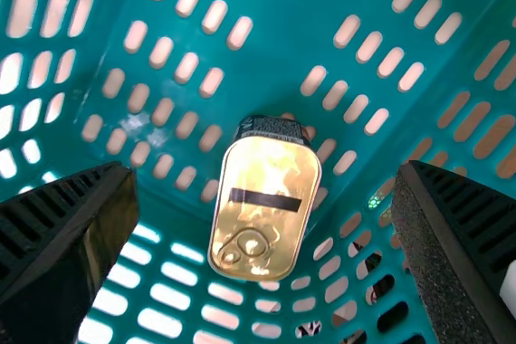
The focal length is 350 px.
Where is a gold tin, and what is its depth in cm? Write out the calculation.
Position in the image: (264, 217)
Opposite edges: (253, 281), (279, 117)
Size in pixels = √((279 - 253)² + (281 - 117)²) = 166 px
True size ≈ 10.7 cm
Distance = focal length × true size / size in pixels = 350 × 10.7 / 166 = 22.6 cm
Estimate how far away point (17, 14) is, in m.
0.15
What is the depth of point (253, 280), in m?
0.23
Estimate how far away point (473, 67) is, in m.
0.21
